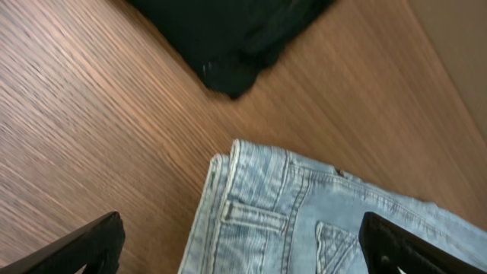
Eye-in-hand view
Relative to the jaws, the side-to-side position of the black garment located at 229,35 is 0.9 cm to the left.
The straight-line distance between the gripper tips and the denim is 8.7 cm.
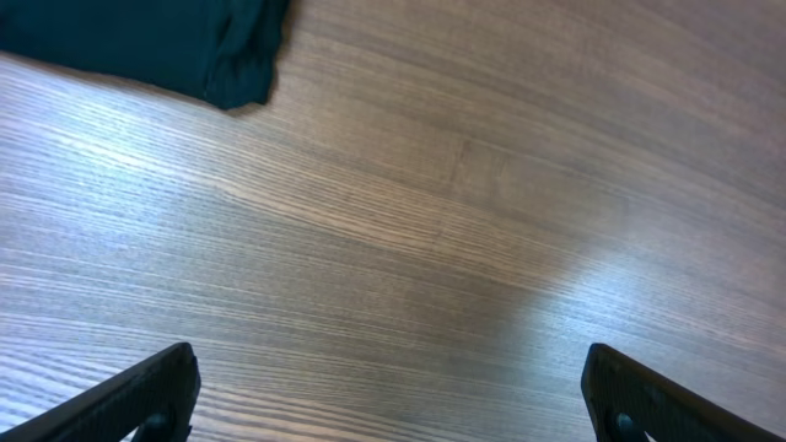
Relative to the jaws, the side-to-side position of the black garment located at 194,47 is 11.9 cm to the left.
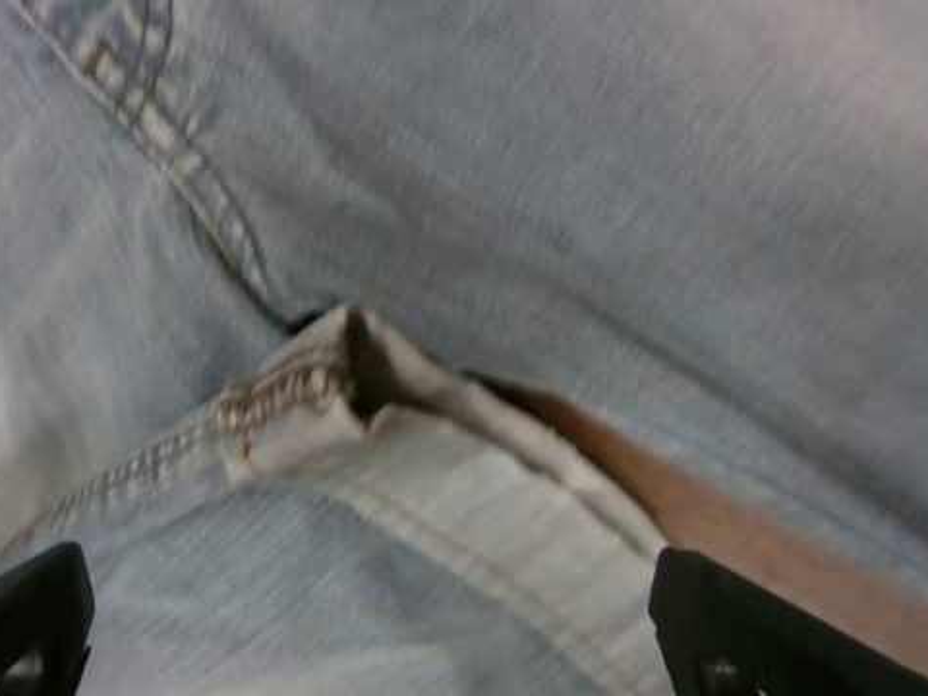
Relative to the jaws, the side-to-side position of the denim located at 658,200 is 6.0 cm to the right.
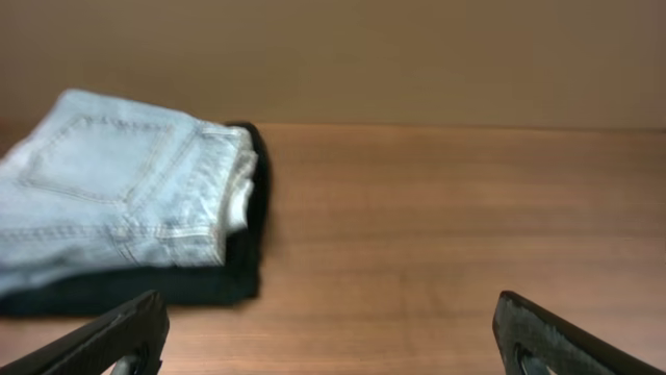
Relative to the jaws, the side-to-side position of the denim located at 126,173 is 21.9 cm to the left.
